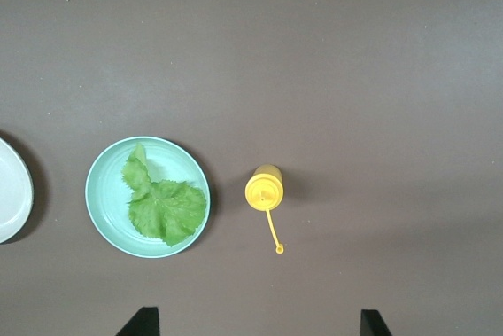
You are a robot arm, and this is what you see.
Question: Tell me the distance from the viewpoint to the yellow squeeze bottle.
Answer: 16.4 in

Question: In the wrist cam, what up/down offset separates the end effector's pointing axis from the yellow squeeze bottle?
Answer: Up by 1.4 in

